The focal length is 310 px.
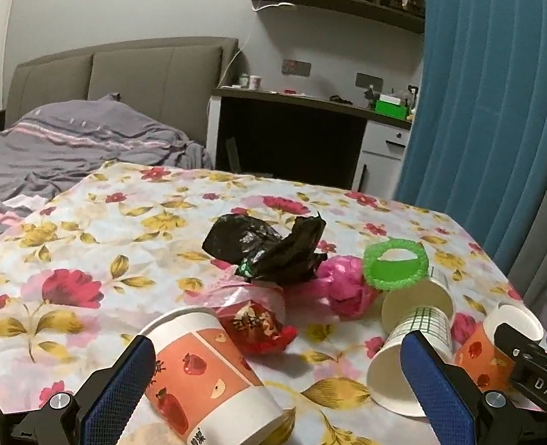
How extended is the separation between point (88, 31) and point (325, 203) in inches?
86.56

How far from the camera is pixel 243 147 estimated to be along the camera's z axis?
1658mm

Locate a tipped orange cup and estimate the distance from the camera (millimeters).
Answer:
(212, 395), 128 millimeters

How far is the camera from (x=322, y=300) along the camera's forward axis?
29.3cm

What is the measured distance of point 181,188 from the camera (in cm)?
52.1

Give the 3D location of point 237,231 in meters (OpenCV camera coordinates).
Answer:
(-0.037, 0.009, 0.305)

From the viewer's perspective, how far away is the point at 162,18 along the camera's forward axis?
5.081ft

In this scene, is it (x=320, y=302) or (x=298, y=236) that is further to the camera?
(x=320, y=302)

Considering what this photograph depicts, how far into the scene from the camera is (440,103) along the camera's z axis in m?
1.01

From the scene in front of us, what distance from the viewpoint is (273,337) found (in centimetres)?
20.1

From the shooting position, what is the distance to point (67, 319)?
207 mm

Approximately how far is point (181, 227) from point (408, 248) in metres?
0.29

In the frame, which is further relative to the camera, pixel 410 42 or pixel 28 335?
pixel 410 42

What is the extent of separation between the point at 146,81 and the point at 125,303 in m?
1.64

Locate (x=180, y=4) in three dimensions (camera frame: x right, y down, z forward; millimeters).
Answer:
(-590, -1410, 1509)

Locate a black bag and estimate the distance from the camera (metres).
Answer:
[267, 244], 0.242 metres

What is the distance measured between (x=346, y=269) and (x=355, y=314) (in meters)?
0.04

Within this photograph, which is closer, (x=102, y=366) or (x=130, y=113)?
(x=102, y=366)

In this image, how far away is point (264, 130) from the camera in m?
1.60
